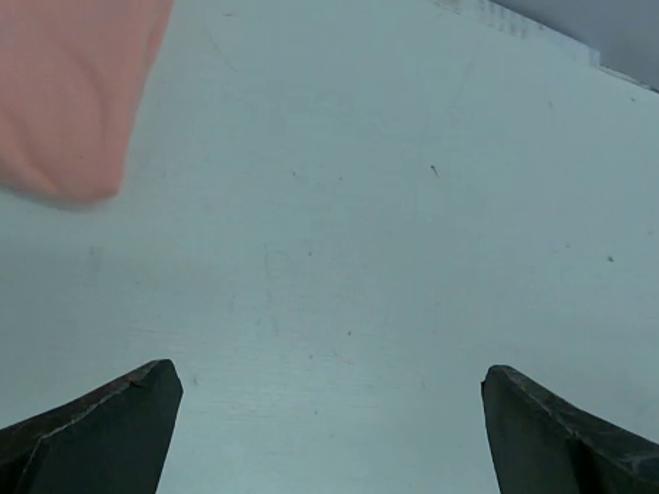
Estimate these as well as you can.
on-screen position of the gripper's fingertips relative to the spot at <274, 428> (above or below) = above
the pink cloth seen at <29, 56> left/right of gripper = left
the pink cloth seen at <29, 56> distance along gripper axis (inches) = 9.3
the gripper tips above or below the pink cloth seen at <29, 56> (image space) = below
